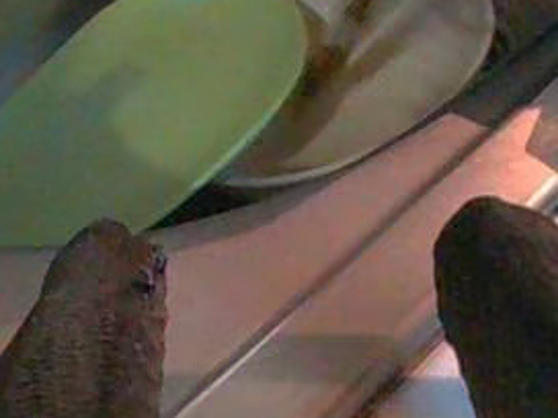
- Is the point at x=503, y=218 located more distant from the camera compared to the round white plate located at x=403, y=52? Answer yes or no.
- No
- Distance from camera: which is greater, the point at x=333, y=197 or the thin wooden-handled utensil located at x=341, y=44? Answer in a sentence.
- I'd go with the thin wooden-handled utensil located at x=341, y=44.
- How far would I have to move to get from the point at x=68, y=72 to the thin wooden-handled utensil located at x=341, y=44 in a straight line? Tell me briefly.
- ~6.1 inches
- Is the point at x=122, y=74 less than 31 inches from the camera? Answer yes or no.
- Yes
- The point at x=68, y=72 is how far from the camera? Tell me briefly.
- 18.4 inches from the camera.
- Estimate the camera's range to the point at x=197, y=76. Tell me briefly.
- 16.7 inches or so.
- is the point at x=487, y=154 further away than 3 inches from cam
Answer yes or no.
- Yes
